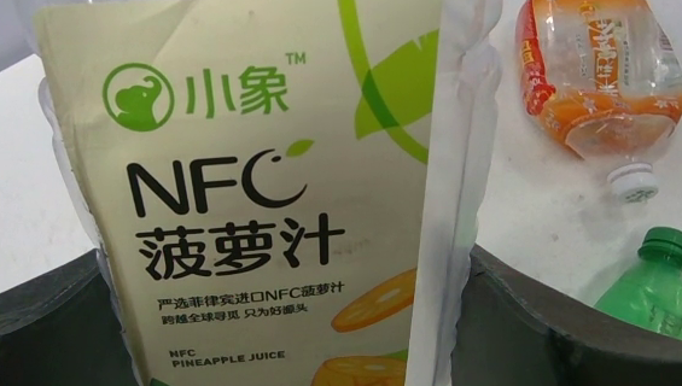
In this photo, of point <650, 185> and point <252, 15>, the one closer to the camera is point <252, 15>.
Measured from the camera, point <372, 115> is 7.4 cm away.
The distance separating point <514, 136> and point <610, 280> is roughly 14.1 cm.
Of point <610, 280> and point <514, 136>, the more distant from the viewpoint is point <514, 136>.
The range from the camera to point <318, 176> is 7.8 cm.
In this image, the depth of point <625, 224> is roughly 41.8 cm.
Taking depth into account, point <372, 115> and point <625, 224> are 40.9 cm apart.
